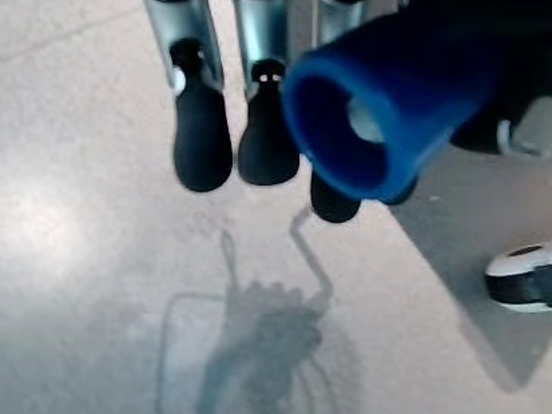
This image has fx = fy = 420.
What's the distance from my viewpoint to the point at (393, 294)? A rough figure will do. Around 45cm
Note to self: check how much farther the point at (410, 249) is from the camera than the point at (35, 330). A rough figure will do. Around 10cm
How far into the scene is the point at (257, 287), counting from the camera? A rough figure will do. Around 42cm
